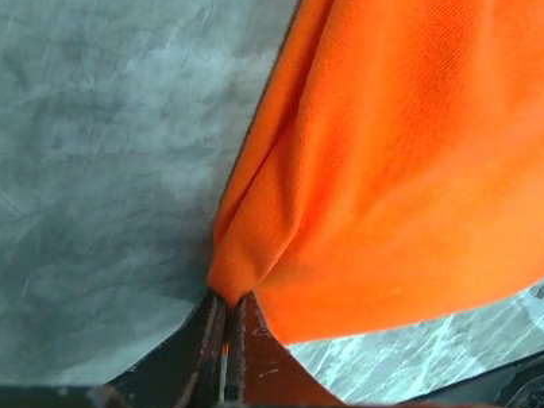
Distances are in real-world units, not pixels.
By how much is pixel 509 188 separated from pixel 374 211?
0.220ft

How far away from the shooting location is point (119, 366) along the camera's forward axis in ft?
0.475

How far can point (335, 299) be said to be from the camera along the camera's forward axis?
6.89 inches

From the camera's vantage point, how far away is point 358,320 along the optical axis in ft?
0.623

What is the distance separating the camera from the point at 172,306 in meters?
0.142

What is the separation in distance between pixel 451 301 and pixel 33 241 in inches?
6.72

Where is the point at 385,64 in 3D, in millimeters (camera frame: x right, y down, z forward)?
(27, -33, 128)

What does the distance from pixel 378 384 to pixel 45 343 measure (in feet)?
0.594

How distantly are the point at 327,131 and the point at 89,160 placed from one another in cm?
5.5

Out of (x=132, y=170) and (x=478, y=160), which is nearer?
(x=132, y=170)

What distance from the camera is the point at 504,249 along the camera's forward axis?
21.7 centimetres

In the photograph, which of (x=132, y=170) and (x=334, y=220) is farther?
(x=334, y=220)

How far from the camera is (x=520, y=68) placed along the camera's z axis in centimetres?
15.8

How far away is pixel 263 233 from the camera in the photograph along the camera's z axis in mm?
133

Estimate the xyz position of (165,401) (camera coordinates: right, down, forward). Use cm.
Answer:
(-1.4, 2.7, 7.0)

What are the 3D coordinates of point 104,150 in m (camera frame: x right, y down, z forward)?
(-0.033, -0.011, 0.105)

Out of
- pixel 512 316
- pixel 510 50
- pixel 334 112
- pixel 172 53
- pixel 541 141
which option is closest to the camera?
pixel 172 53

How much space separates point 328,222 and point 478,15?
2.46 inches

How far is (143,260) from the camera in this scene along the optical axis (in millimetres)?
127

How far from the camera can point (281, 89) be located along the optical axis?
0.119 m

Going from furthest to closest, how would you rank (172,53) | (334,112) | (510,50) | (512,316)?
(512,316)
(510,50)
(334,112)
(172,53)

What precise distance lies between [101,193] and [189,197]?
21 millimetres

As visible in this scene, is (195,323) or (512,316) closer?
(195,323)
